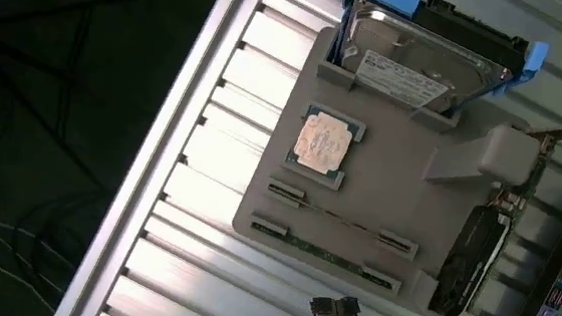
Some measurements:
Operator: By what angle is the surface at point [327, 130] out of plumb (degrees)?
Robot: 87°.
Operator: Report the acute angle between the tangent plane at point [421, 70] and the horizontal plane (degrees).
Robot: 88°.
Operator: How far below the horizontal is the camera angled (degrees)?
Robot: 85°.
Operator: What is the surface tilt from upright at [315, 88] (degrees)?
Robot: 87°.
